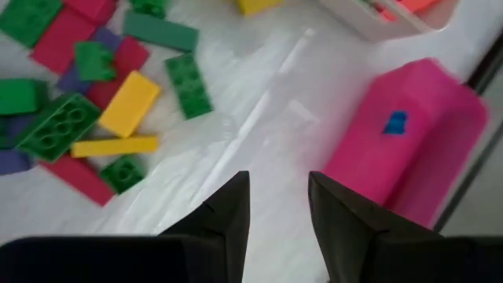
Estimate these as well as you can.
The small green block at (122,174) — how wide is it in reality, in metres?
Around 0.04m, I'd say.
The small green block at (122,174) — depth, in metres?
Maybe 0.26m.
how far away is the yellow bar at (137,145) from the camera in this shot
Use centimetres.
The camera is 25cm from the yellow bar at (137,145).
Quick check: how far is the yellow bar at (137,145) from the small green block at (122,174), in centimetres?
About 3cm apart.
